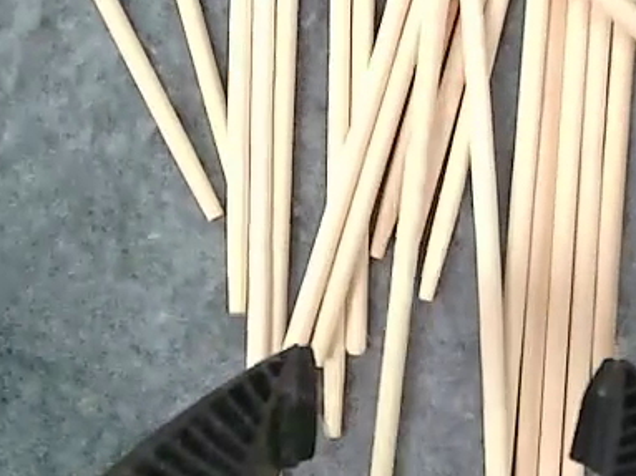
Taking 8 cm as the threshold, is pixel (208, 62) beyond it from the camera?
yes
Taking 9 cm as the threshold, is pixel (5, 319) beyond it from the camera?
yes
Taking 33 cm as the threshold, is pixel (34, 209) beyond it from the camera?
no
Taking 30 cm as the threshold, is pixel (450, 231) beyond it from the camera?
no
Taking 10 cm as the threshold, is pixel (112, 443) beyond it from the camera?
yes
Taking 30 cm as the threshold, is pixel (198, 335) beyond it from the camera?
no
